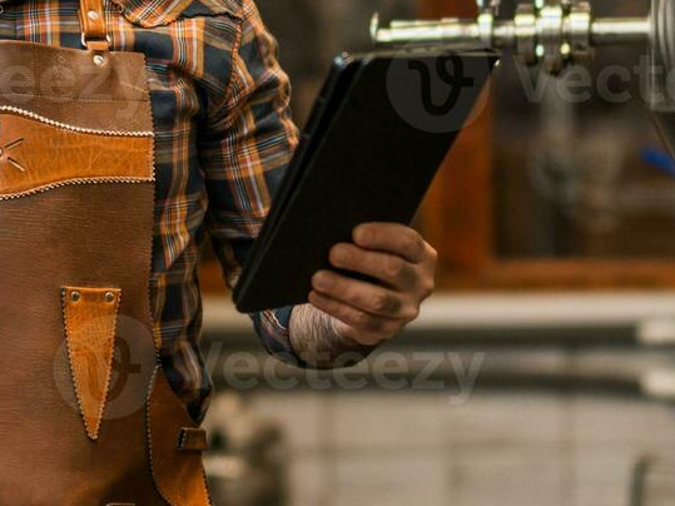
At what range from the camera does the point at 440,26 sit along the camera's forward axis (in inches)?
70.8

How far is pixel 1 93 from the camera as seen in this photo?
5.00ft

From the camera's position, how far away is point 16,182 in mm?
1519

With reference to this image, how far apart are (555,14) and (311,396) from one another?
229 centimetres

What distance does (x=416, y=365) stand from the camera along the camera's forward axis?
395 centimetres

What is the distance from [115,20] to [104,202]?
173mm

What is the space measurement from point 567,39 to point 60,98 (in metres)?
0.48

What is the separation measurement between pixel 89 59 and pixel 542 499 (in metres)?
2.62

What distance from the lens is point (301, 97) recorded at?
4.15 meters

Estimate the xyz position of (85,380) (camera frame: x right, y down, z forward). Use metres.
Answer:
(-0.20, 0.10, 1.54)

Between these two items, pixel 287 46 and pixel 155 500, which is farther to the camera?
pixel 287 46

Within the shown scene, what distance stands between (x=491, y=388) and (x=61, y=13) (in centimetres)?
246

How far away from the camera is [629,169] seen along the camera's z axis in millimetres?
4104

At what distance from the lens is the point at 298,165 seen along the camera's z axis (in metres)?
1.32

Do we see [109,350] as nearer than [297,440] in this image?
Yes

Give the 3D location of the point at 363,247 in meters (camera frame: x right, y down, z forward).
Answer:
(0.02, 0.00, 1.44)

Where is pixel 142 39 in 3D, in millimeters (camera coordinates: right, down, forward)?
(-167, -183, 1608)

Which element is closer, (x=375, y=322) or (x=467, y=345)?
(x=375, y=322)

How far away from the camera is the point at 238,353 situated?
393 centimetres

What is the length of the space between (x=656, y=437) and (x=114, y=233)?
8.45ft

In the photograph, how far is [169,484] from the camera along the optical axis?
1619 mm
